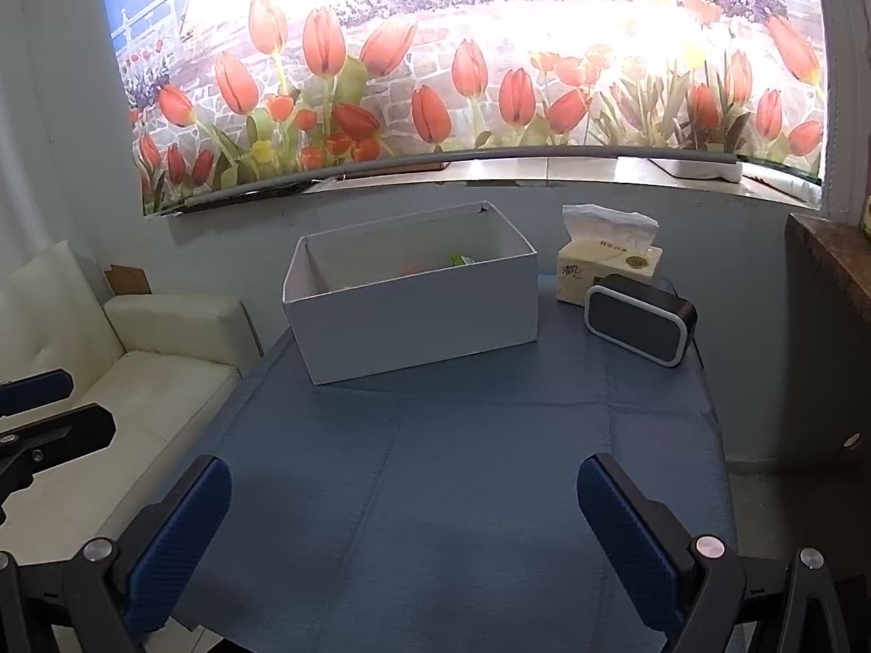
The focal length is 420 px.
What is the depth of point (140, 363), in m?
1.121
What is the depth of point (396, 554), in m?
0.312
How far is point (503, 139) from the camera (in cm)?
61.6
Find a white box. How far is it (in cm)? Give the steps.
Pixel: (374, 298)
Edges: (287, 315), (537, 265)
Span in the image = sqrt((537 - 287)^2 + (315 - 265)^2) = 255 px
Physical span: about 28.2 cm
Depth = focal length * physical span / span in the image = 420 * 28.2 / 255 = 46.4 cm
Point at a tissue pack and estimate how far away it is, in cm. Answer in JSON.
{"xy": [611, 239], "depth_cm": 49.6}
